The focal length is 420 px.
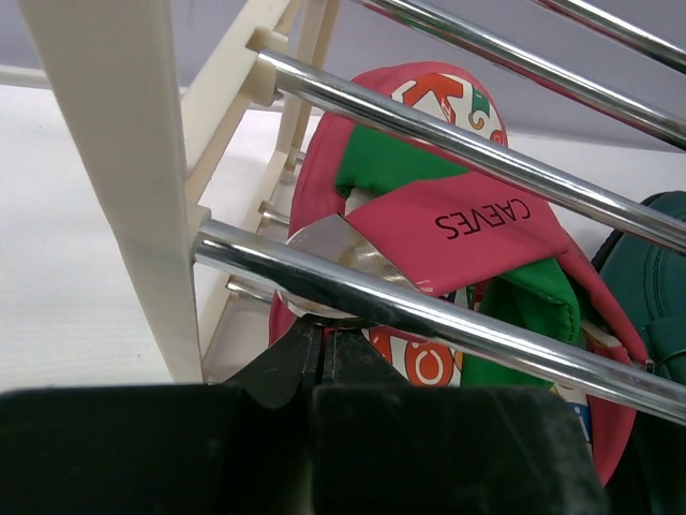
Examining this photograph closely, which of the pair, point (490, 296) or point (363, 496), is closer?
point (363, 496)

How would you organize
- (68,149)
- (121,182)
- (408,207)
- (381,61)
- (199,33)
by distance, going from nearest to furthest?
(121,182)
(408,207)
(68,149)
(199,33)
(381,61)

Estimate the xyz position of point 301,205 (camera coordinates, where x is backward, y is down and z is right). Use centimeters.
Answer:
(-15.4, -2.1, -1.6)

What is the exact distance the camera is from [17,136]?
0.926ft

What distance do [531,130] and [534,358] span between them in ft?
1.40

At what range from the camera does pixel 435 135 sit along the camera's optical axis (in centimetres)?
10.0

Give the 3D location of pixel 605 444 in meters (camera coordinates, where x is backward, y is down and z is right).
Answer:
(-0.207, 0.090, 0.129)

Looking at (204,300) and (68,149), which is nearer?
(204,300)

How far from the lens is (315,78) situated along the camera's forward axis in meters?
0.10

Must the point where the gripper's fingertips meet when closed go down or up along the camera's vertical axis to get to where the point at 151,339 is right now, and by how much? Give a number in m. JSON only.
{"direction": "down", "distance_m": 0.029}

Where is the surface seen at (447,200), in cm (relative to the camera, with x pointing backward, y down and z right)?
(-14.6, -2.2, 3.5)

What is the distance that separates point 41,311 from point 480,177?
0.25 meters

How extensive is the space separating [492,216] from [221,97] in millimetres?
99

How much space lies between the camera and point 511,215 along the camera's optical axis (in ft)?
0.49

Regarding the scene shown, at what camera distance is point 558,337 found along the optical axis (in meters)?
0.16

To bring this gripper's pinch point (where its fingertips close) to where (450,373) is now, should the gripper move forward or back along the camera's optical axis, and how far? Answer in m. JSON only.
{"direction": "forward", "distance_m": 0.026}

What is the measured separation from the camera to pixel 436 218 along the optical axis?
0.460ft

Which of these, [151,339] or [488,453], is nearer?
[488,453]

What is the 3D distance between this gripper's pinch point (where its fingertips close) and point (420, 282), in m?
0.04

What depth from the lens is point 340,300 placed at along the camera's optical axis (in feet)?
0.30

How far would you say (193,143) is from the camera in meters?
0.08

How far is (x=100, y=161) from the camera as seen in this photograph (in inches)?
2.72

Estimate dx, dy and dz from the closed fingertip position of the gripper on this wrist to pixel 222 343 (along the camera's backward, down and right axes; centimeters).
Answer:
(-11.2, 3.4, -7.1)

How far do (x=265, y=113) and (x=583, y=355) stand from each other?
321mm

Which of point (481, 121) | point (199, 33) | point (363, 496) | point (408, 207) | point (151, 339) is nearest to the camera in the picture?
point (363, 496)

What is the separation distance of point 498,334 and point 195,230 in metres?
0.07

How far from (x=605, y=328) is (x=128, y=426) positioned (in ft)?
0.72
